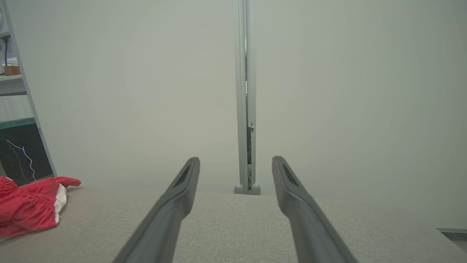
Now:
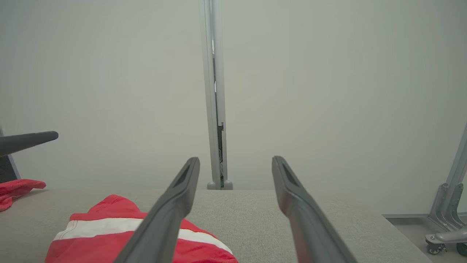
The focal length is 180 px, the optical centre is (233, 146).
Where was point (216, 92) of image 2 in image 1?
[247, 92]
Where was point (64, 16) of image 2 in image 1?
[100, 18]
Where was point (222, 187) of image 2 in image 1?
[249, 190]
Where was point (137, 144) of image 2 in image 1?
[166, 144]
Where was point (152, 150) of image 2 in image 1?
[181, 150]
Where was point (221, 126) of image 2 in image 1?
[251, 127]
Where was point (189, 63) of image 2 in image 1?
[220, 62]
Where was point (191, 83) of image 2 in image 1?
[222, 83]
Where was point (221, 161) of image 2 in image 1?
[249, 163]
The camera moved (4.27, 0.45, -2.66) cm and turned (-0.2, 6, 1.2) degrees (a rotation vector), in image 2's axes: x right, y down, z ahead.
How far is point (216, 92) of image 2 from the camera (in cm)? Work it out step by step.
In image 1: (247, 92)
Lens distortion: small
Without the rotation = (247, 92) rotated by (0.2, -6, -1.2) degrees = (227, 91)
Disparity in x = 227 - 216 = 11 px
Pixels from centre = 227 - 233 = -6 px
Depth = (focal length · move right - pixels from centre · move ahead) / disparity = (180 · 4.27 - (-6) · (-2.66)) / 11 = (768.6 - 15.96) / 11 = 752.64 / 11 = 68.4 cm
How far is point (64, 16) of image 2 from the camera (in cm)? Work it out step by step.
In image 1: (100, 18)
Lens distortion: too large to triangulate
Depth by eye ≈ 62.5 cm
